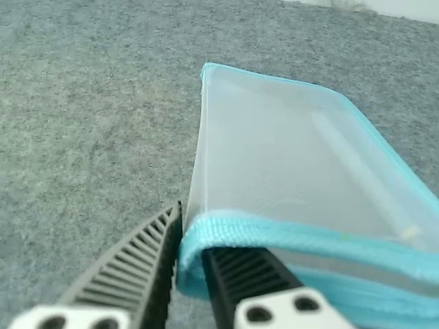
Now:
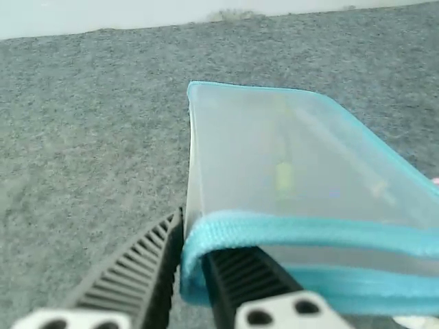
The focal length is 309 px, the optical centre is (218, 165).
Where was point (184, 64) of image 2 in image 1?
[284, 44]
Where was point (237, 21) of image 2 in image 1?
[345, 12]
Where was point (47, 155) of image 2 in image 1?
[140, 101]
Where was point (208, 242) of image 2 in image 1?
moved
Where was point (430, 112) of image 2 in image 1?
out of view
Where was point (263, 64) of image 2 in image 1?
[366, 63]
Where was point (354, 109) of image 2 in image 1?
out of view
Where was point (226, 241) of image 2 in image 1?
moved
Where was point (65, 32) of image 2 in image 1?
out of view
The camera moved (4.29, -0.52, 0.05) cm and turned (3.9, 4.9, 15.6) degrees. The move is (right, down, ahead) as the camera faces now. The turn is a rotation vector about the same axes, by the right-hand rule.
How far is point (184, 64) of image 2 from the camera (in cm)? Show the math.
Match in image 1: (284, 44)
Lens distortion: small
With the camera's turn undone = (284, 44) rotated by (-3.9, -4.9, -15.6) degrees = (225, 59)
Shift in x = 225 − 184 = 41 px
Pixels from centre = 225 − 218 = 7 px
Depth = (focal length × move right − pixels from centre × move ahead) / shift = (309 × 4.29 − 7 × 0.05) / 41 = (1325.61 − 0.35) / 41 = 1325.26 / 41 = 32.3 cm
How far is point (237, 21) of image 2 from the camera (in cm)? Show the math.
Match in image 1: (345, 12)
Lens distortion: small
With the camera's turn undone = (345, 12) rotated by (-3.9, -4.9, -15.6) degrees = (272, 17)
Shift in x = 272 − 237 = 35 px
Pixels from centre = 272 − 218 = 54 px
Depth = (focal length × move right − pixels from centre × move ahead) / shift = (309 × 4.29 − 54 × 0.05) / 35 = (1325.61 − 2.7) / 35 = 1322.91 / 35 = 37.8 cm
